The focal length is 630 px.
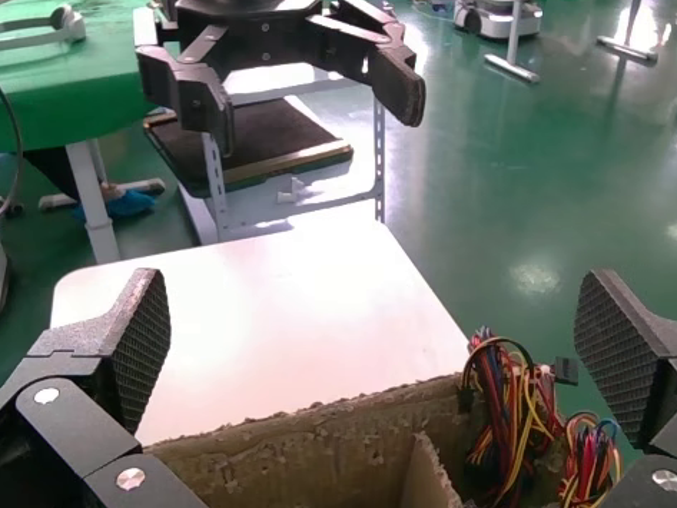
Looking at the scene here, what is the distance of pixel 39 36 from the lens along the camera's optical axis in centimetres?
141.8

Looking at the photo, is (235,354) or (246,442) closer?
(246,442)

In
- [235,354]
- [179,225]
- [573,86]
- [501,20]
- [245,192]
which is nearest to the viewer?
[235,354]

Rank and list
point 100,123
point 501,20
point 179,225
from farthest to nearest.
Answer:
point 501,20, point 179,225, point 100,123

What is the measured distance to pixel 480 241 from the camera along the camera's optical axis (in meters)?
2.382

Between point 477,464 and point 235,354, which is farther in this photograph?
point 235,354

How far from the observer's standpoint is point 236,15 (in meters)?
0.308

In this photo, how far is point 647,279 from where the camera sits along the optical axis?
7.079 feet

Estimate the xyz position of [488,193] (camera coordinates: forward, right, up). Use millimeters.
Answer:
(2695, 645, 259)

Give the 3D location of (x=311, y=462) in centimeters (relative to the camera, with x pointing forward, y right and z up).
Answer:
(44.8, -2.0, -15.0)

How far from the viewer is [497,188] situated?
8.943ft

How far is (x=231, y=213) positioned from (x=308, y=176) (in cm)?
29.7

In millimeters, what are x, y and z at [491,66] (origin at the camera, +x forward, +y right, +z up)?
(4124, 1010, 1241)

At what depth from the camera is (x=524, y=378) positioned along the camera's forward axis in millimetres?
422

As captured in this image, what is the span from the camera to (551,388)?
42.5cm

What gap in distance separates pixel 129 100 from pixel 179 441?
41.42 inches

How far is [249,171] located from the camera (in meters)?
1.824

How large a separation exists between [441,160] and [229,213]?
1.509 m

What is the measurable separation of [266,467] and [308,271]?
598 mm

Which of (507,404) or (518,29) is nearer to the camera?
(507,404)

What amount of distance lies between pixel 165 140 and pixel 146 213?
506 millimetres

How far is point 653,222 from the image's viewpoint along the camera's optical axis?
2475mm

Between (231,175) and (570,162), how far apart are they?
179.7 centimetres
